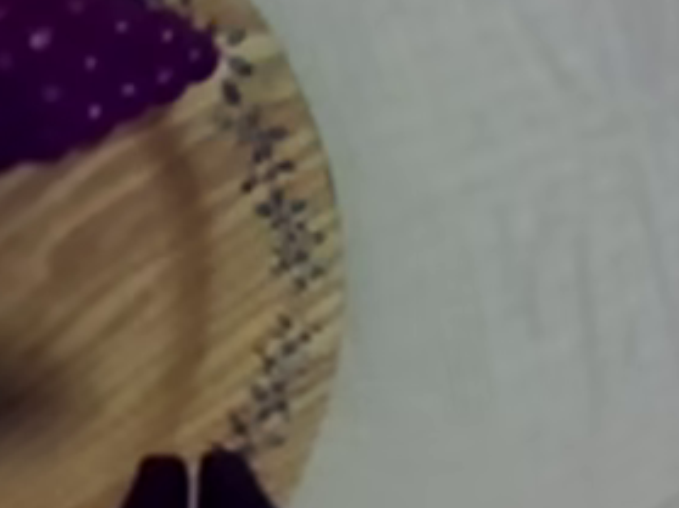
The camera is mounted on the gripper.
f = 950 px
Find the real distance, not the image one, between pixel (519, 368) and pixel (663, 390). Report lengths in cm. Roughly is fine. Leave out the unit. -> 9
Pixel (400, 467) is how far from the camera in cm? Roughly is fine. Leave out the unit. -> 38
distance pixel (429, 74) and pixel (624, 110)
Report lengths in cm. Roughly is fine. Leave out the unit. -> 10
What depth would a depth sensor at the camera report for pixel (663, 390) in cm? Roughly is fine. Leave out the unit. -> 43
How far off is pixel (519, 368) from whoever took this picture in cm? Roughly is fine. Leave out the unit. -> 40
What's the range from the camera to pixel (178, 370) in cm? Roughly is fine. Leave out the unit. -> 34
